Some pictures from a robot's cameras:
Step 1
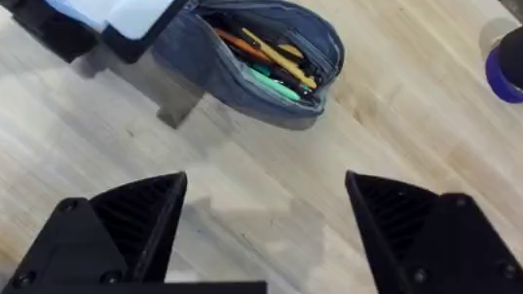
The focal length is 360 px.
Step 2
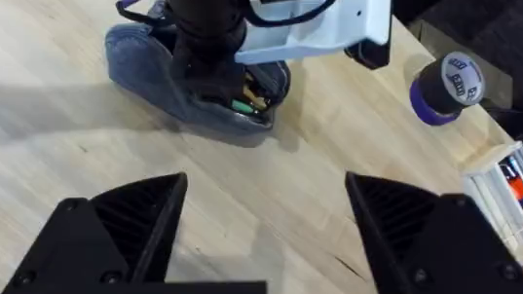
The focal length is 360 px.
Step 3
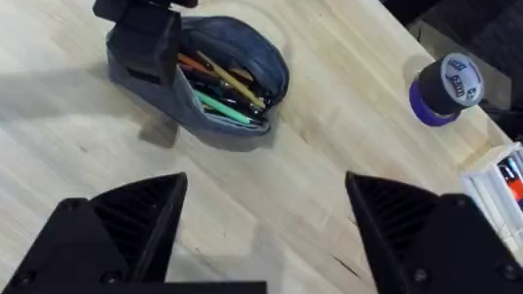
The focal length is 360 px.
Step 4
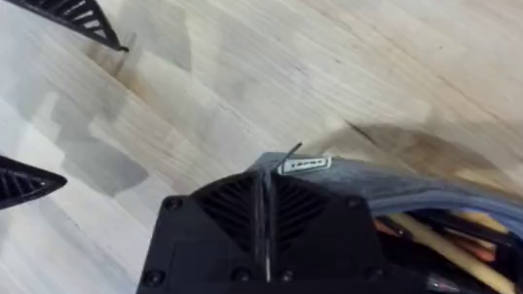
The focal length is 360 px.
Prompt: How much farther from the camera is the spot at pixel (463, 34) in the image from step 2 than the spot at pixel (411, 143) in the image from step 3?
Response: 146.0 cm

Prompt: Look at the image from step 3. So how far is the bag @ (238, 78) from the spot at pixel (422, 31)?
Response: 165.5 cm

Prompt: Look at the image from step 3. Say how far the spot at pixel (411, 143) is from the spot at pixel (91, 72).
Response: 50.4 cm

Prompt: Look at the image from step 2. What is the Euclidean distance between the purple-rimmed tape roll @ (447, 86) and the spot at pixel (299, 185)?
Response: 28.6 cm

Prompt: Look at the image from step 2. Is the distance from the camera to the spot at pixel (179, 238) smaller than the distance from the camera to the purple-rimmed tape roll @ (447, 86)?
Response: Yes

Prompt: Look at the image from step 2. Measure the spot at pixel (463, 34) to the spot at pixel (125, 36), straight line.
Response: 218.8 cm

